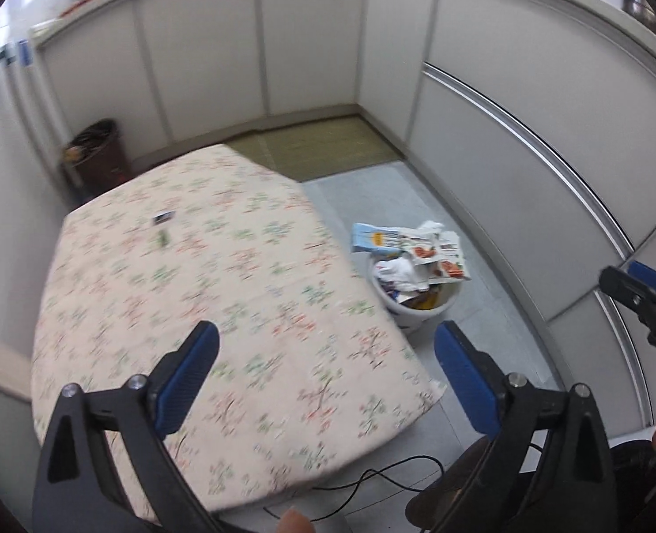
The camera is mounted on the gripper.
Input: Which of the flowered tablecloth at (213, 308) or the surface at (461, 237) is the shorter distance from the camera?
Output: The flowered tablecloth at (213, 308)
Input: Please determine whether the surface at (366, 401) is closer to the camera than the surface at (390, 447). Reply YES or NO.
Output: YES
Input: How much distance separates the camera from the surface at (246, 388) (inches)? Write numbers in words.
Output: Twelve inches
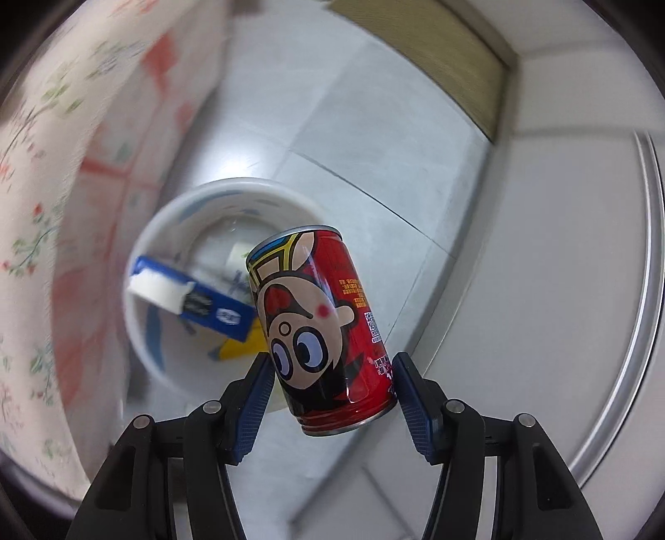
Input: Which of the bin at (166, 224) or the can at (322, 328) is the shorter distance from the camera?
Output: The can
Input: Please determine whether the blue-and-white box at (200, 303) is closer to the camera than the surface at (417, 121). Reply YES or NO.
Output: YES
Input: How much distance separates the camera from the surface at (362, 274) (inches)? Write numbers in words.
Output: Sixteen inches
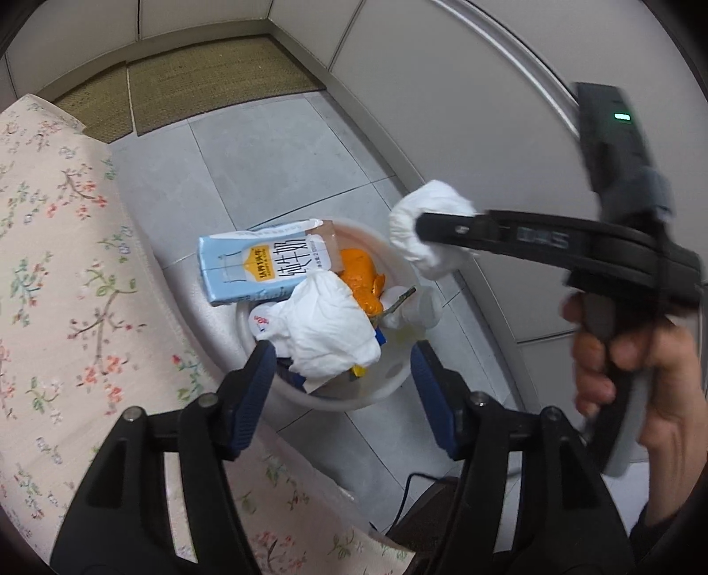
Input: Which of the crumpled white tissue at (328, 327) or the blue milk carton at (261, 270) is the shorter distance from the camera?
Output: The crumpled white tissue
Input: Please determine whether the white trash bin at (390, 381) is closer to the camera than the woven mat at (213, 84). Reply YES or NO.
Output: YES
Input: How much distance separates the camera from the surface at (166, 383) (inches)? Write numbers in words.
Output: Four inches
